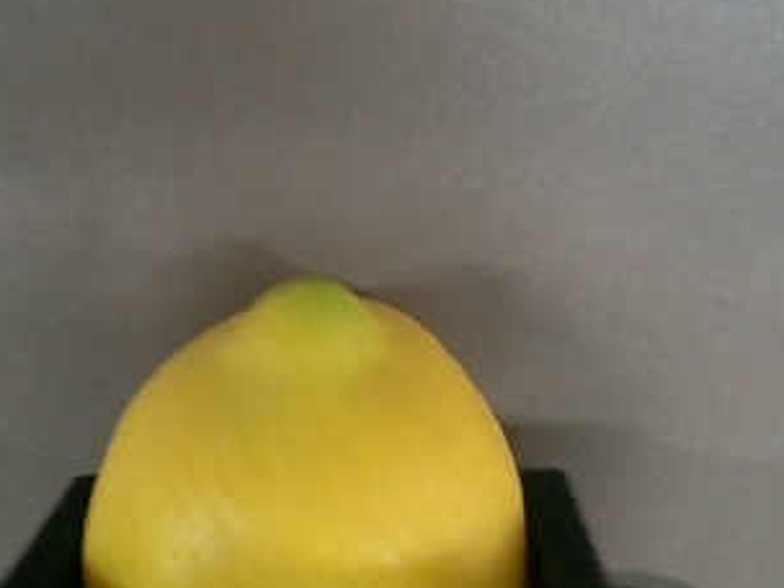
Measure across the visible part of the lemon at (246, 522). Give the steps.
Actual size ≈ 5.8 cm
Opposite edges: (88, 522), (522, 522)
Size in pixels = 522 - 88 = 434 px
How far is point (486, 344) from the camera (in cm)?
16.3
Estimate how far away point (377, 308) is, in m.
0.153
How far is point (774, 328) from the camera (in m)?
0.162
